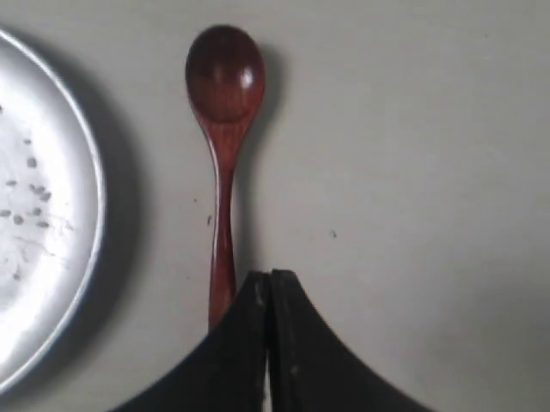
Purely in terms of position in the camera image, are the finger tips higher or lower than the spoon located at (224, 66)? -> lower
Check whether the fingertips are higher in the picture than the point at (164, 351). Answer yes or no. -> yes
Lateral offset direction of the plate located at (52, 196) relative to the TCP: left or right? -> left
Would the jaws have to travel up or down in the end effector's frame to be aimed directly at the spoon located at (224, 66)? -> up
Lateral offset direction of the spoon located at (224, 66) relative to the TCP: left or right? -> left
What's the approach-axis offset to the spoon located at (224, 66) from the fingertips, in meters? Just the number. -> 0.118
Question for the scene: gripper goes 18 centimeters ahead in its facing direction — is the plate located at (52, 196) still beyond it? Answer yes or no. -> no
